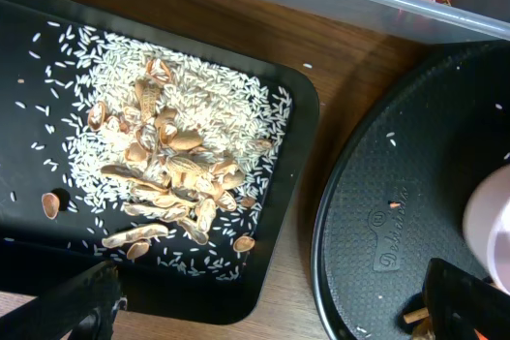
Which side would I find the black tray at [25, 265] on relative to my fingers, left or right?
Left for the black tray at [25, 265].

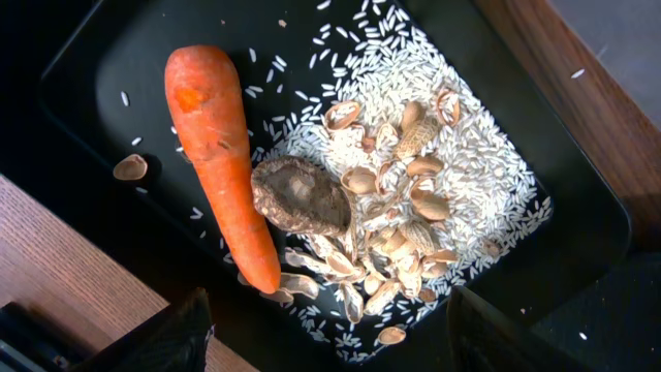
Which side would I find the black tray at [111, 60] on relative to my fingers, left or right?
Left for the black tray at [111, 60].

